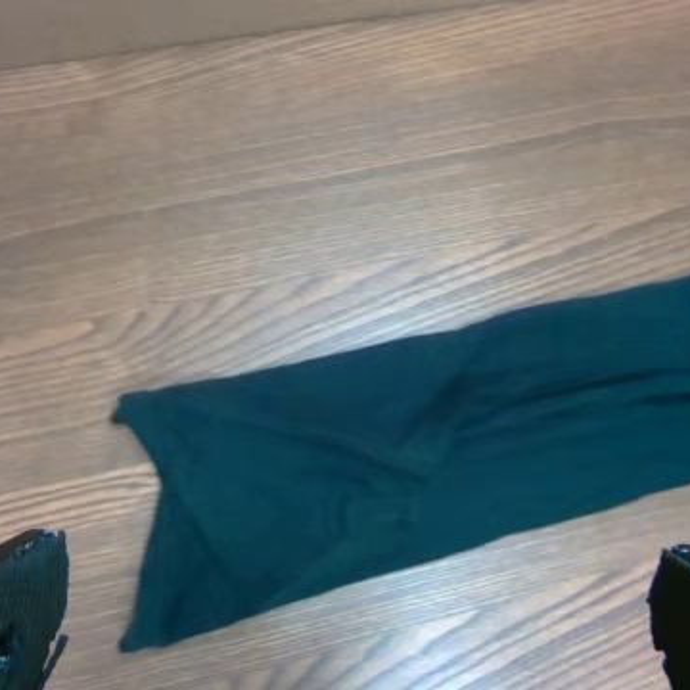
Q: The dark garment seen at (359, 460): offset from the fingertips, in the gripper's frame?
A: 4 mm to the left / 215 mm down / 317 mm forward.
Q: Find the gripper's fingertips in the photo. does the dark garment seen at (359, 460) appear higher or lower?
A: Higher.
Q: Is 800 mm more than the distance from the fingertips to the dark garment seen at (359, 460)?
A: Yes.
